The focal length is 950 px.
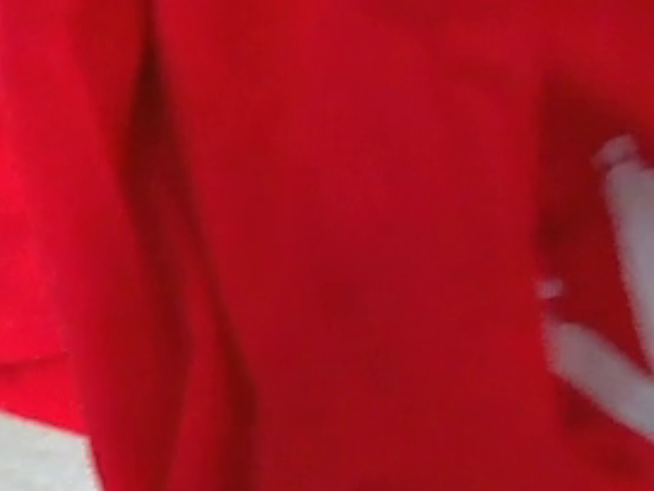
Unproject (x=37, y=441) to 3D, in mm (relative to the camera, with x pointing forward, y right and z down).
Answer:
(207, -65, 44)

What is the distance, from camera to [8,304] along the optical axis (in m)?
0.198

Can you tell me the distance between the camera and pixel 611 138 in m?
0.134

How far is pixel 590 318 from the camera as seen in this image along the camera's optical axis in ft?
0.456

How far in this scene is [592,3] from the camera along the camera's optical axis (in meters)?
0.138

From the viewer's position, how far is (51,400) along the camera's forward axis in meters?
0.201

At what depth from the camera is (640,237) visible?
0.439 ft

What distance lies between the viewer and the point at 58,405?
20.1cm

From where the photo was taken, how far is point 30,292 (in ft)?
0.642

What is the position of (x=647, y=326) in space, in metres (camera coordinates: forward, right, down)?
(0.135, 0.045, 0.011)

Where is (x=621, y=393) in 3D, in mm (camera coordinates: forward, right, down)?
(140, 43, 22)

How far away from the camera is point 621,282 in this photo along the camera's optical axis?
0.445 feet
